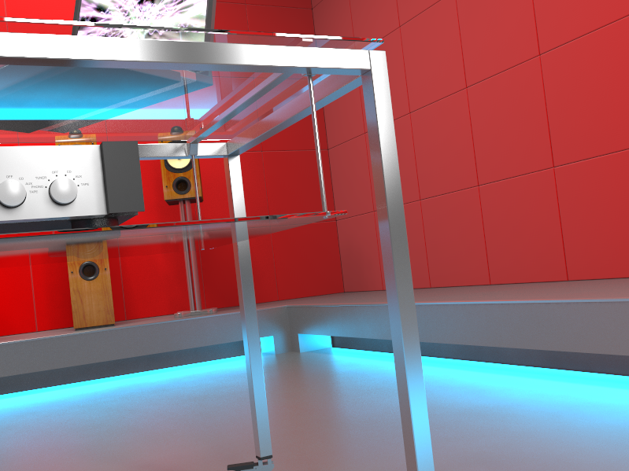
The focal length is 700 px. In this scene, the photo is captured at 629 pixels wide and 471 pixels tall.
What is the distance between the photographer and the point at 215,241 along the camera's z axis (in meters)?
1.08

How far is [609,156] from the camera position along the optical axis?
2811mm

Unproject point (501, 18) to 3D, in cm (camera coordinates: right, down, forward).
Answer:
(87, -101, 329)

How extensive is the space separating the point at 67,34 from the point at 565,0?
2.69m

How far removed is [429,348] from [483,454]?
1546 millimetres

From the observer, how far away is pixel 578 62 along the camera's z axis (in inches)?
115

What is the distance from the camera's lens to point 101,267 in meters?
3.58

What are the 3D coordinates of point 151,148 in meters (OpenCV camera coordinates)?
(-0.30, -0.16, 1.27)

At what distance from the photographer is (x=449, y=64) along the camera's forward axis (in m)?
3.65

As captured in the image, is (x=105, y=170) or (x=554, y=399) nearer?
(x=105, y=170)

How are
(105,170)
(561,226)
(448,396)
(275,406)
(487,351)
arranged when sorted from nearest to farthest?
(105,170), (448,396), (275,406), (487,351), (561,226)

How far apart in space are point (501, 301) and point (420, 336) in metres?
0.49

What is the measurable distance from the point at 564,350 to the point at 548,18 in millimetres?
1643

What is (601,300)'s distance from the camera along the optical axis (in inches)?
75.1

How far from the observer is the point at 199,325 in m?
3.53

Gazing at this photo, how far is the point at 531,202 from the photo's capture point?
3202mm

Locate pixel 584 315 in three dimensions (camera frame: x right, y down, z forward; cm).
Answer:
(76, 23, 197)

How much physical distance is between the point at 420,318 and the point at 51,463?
143cm

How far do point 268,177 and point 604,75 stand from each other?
237cm

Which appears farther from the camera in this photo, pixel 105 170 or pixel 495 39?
pixel 495 39

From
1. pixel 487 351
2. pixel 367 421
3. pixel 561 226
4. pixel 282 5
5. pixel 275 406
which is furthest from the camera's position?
pixel 282 5

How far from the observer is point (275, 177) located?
15.3 ft

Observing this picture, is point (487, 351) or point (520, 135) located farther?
point (520, 135)
